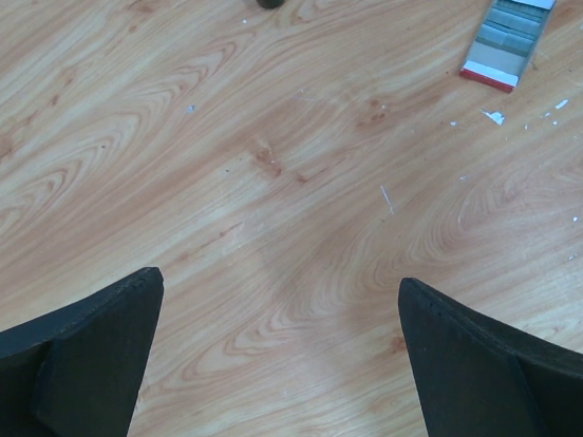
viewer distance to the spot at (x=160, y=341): 33.1 centimetres.
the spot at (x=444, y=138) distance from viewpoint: 29.9 centimetres.
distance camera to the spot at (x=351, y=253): 30.6 centimetres.
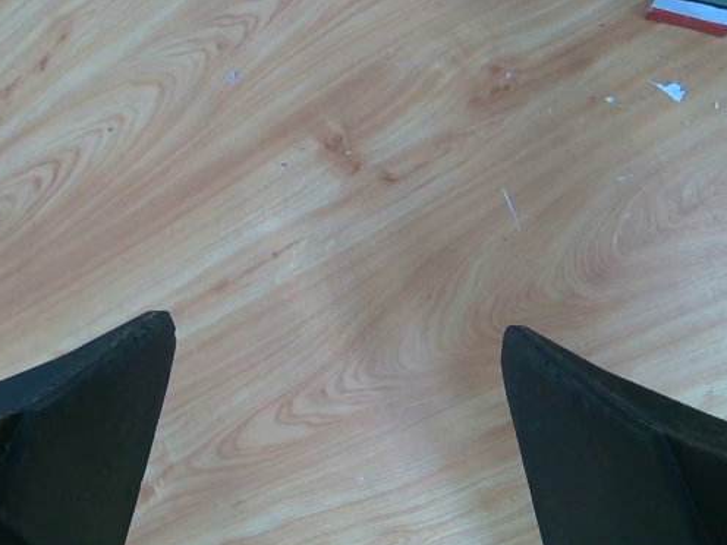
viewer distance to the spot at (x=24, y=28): 36.1 centimetres.
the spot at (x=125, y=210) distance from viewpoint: 34.4 centimetres.
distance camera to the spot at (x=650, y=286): 28.2 centimetres.
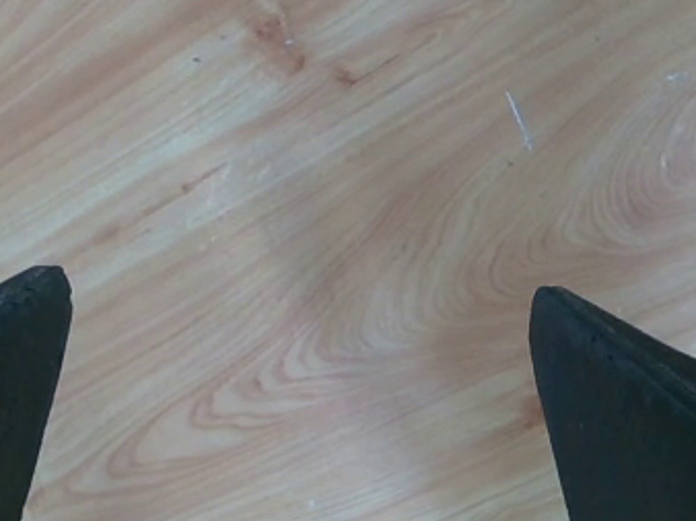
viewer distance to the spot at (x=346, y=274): 30.7 centimetres.
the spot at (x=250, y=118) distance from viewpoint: 30.9 centimetres.
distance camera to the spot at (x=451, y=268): 30.0 centimetres.
